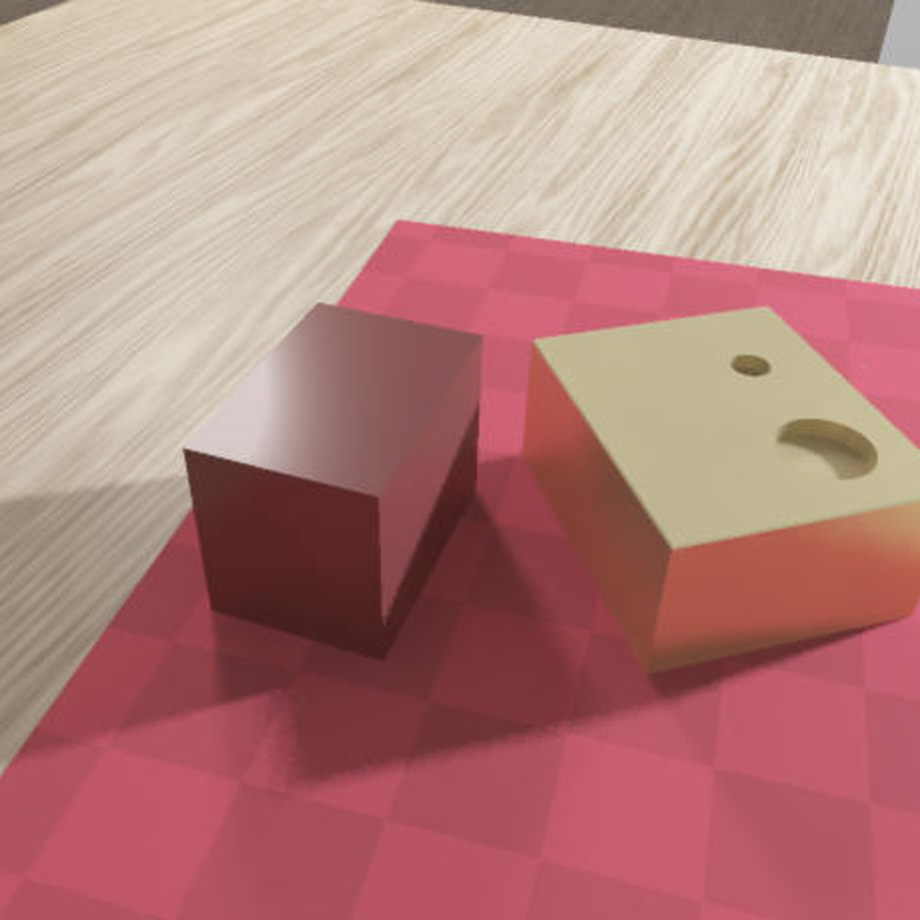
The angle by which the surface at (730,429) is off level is 0 degrees.
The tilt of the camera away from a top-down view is 52 degrees.
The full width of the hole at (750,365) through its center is 1 centimeter.
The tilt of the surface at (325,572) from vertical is 0 degrees.
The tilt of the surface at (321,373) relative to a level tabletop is 0 degrees.
